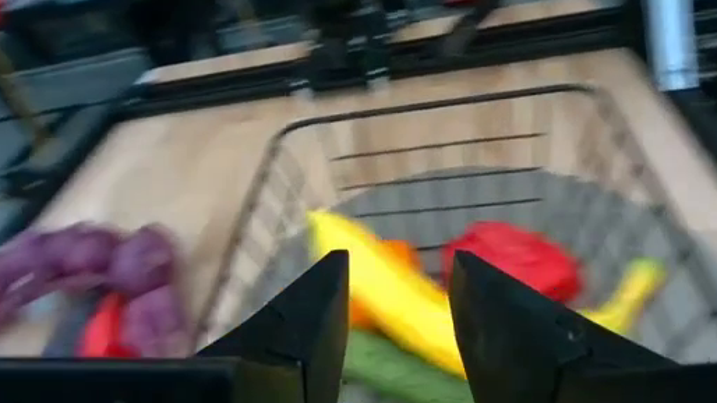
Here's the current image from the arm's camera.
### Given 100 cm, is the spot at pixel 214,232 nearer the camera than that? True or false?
True.

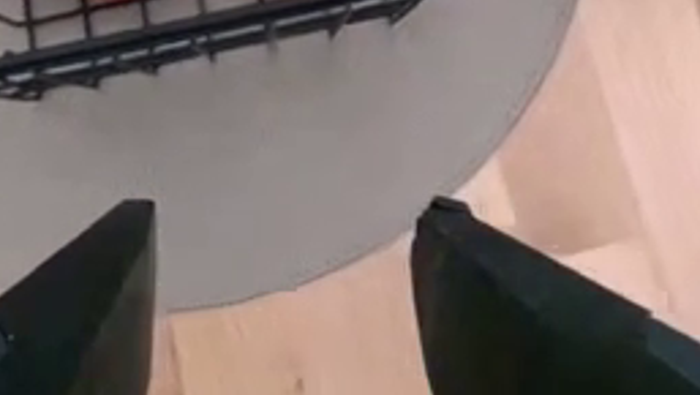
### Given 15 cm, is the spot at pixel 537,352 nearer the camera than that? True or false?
True.

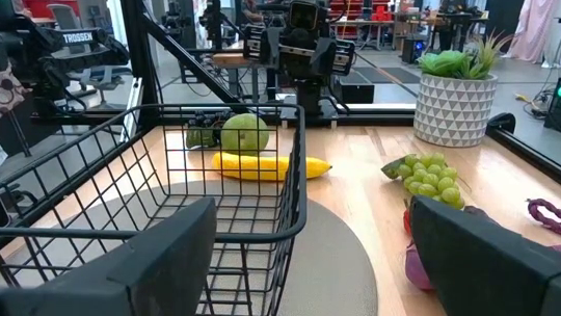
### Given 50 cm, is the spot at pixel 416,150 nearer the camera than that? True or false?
False.

